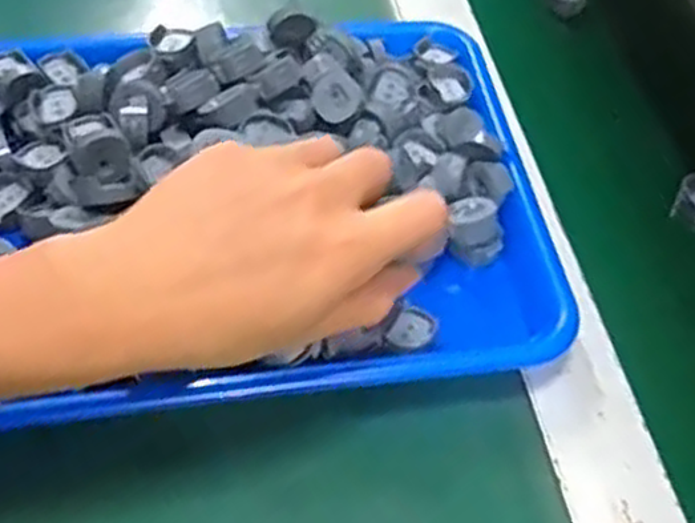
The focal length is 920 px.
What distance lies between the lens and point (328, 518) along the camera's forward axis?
38.7 cm

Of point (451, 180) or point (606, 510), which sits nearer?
point (606, 510)

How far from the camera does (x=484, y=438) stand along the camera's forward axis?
0.415 m

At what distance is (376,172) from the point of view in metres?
0.373

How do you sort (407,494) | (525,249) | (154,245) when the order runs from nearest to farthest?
(154,245) → (407,494) → (525,249)

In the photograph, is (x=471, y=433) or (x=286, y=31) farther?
(x=286, y=31)

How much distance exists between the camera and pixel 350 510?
0.389 meters

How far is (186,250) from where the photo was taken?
324 millimetres

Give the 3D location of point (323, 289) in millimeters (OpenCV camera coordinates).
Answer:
(-9, 10, 339)

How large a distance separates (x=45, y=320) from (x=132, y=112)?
7.11 inches

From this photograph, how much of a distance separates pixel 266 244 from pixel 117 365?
0.066 m

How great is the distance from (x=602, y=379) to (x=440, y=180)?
0.132 metres

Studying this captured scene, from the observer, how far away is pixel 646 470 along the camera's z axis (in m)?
0.412

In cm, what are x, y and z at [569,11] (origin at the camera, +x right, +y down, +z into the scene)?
(15.8, -17.8, 64.3)

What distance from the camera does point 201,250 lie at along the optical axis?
1.065ft

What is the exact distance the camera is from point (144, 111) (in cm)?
47.1

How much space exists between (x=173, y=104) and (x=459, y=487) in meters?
0.243

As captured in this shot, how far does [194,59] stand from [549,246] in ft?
0.729

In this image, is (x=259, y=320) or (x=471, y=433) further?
(x=471, y=433)

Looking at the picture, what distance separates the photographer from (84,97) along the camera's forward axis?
1.574ft

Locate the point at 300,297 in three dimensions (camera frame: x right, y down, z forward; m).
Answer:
(-0.017, 0.013, 0.336)

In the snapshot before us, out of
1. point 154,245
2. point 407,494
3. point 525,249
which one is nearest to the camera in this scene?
point 154,245
